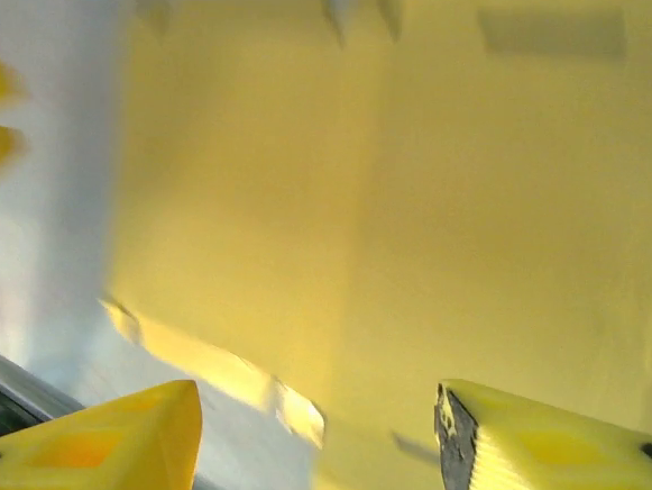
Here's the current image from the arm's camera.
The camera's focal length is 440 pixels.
Please compare the point at (x=162, y=171) and the point at (x=358, y=274) and say which is nearer to the camera.
Answer: point at (x=358, y=274)
From the camera, how far is the point at (x=219, y=19) (cm)? Digits only.
Answer: 25.0
what depth is the point at (x=407, y=80) at
(Unit: cm) Digits only.
Answer: 20.6
What's the range from the camera to the point at (x=426, y=180) (cm)? Digits only.
Answer: 20.8
So how far away from us is the point at (x=220, y=10) in this picture (cm)? Digits only.
Answer: 24.9
how far the point at (x=219, y=19) from the point at (x=407, y=80)
(Unit: cm) Digits only.
Answer: 12.2
the point at (x=14, y=375) further than 59 centimetres from cam
Answer: No.
